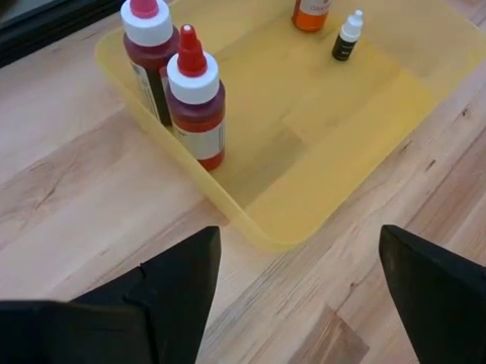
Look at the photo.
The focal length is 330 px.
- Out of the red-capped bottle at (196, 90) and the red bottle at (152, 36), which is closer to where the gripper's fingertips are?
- the red-capped bottle
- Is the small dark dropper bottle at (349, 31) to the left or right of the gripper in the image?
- right
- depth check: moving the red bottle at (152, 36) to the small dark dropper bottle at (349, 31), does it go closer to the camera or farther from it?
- farther
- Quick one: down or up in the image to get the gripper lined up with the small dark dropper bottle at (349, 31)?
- up
